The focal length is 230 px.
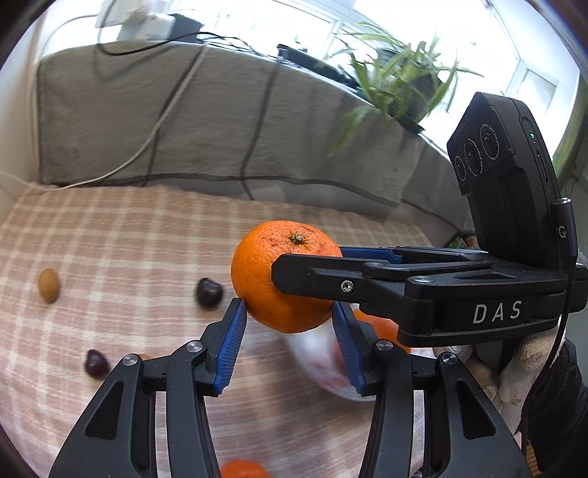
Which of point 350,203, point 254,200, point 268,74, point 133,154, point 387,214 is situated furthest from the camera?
point 387,214

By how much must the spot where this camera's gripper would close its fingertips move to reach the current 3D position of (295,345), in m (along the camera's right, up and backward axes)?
(0.004, -0.045, -0.036)

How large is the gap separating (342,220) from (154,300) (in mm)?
318

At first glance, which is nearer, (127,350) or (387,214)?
(127,350)

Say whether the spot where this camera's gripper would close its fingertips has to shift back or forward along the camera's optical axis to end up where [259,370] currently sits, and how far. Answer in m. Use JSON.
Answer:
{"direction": "forward", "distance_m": 0.042}

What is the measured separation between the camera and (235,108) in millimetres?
238

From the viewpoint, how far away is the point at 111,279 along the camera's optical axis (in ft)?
0.543

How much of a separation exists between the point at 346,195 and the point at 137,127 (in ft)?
1.180

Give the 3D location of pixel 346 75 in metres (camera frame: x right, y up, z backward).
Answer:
(0.120, 0.360, -0.372)

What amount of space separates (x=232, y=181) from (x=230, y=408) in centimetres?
28.5

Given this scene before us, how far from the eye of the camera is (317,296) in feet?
0.309

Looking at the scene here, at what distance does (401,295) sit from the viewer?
2.38 inches

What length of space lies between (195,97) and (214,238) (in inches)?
6.90

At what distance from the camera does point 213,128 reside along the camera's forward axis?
251 mm

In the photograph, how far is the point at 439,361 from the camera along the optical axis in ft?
0.202

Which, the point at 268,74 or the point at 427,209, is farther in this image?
the point at 427,209

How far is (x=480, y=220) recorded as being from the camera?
10.5 cm

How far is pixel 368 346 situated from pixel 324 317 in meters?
0.043

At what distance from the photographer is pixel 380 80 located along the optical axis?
0.174m

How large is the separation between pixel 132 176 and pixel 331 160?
1.001 feet

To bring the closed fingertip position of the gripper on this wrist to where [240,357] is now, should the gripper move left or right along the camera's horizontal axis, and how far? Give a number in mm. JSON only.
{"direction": "left", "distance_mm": 42}

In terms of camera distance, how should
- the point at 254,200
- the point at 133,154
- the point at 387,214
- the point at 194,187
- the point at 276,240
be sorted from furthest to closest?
the point at 387,214 > the point at 254,200 > the point at 194,187 > the point at 133,154 > the point at 276,240

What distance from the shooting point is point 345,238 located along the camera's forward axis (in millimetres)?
352

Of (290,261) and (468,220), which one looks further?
(468,220)

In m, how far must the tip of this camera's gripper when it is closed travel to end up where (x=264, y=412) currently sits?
0.104

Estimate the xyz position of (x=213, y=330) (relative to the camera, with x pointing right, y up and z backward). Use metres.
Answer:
(-0.033, -0.037, -0.090)

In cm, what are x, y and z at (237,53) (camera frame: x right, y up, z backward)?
(-6.1, 22.0, -18.6)
